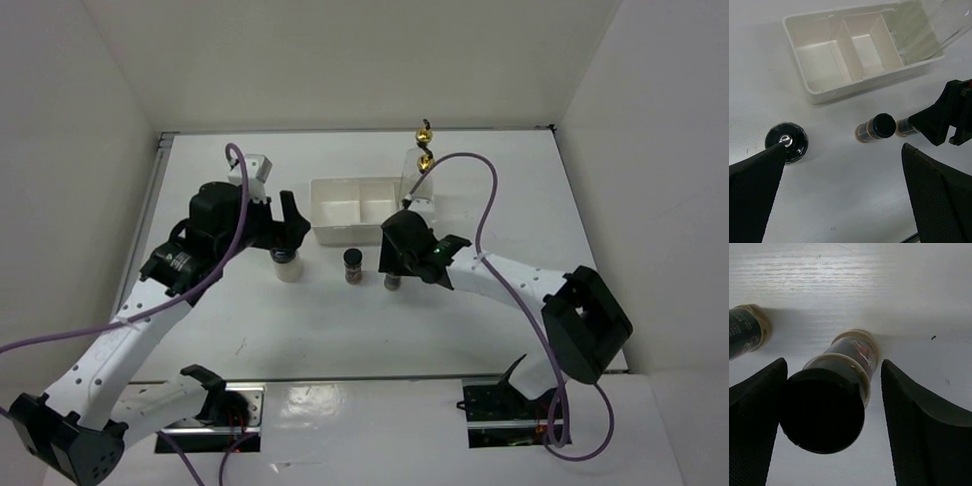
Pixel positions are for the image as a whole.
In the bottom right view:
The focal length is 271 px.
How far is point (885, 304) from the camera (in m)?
0.207
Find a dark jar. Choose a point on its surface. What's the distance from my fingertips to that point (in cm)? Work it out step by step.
Where the fingertips would meet: pixel (833, 365), depth: about 14.9 cm
Dark jar: pixel (837, 391), depth: about 11.5 cm
Forward = object depth - fingertip depth = 11.5 - 14.9 = -3.4 cm
Right of the fingertips: about 0.3 cm
Down from the fingertips: about 0.7 cm
Straight-line distance = sqrt(forward^2 + right^2 + down^2) = sqrt((-3.4)^2 + 0.3^2 + 0.7^2) = 3.5 cm
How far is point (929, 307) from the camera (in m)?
0.200
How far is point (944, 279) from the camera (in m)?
0.195
